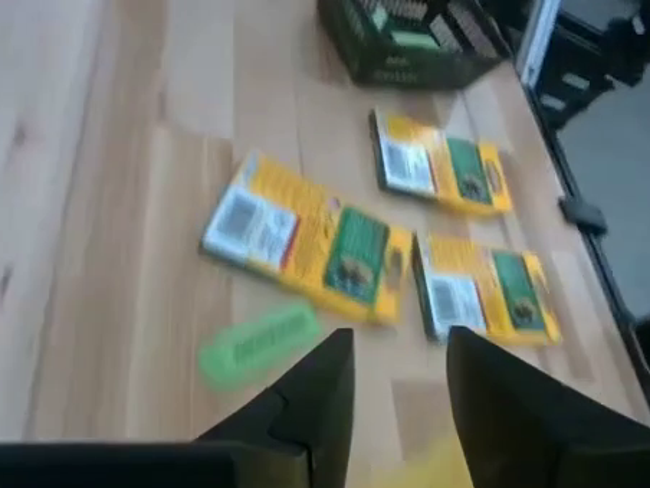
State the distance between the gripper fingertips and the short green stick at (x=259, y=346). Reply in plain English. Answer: Straight-line range from the fingertips to the short green stick at (x=259, y=346): 13.7 centimetres.
